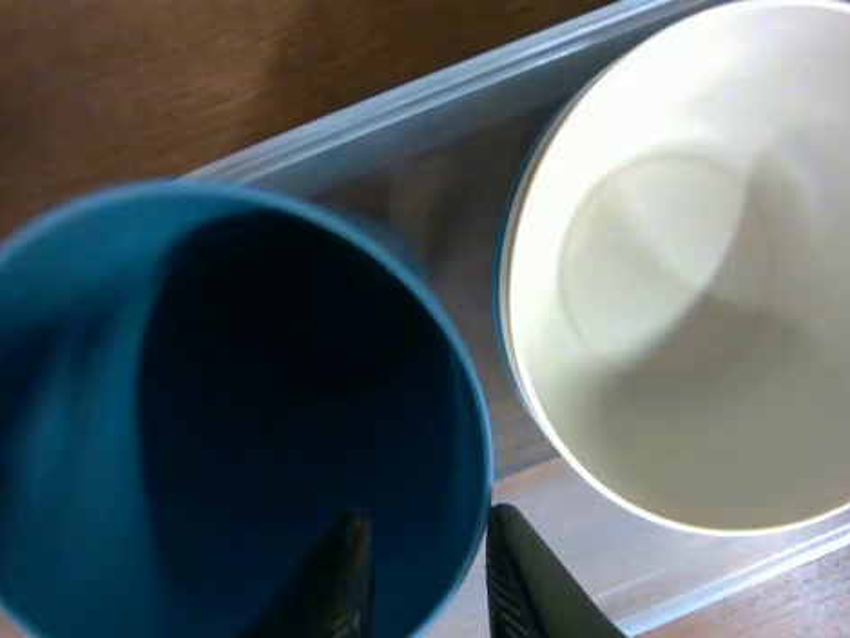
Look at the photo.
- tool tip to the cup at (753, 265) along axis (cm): 16.4
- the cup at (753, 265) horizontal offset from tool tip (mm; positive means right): +135
